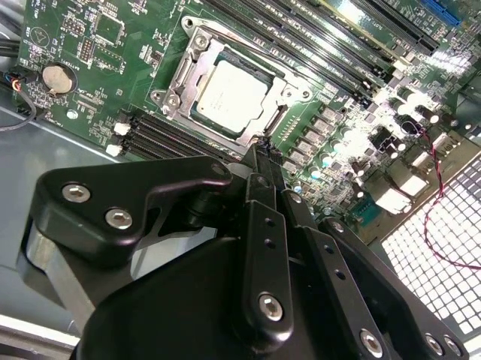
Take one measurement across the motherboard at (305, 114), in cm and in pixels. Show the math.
True size ≈ 31.5 cm
Endpoints: (44, 114), (455, 114)
Size in the image = 455 - 44 = 411 px
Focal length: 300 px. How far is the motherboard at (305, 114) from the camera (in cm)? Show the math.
Distance = focal length * true size / size in the image = 300 * 31.5 / 411 = 23.0 cm
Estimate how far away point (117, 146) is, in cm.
22.7
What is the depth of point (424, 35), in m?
0.18
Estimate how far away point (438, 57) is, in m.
0.20
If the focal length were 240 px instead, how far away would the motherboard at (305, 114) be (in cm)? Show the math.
Distance = focal length * true size / size in the image = 240 * 31.5 / 411 = 18.4 cm
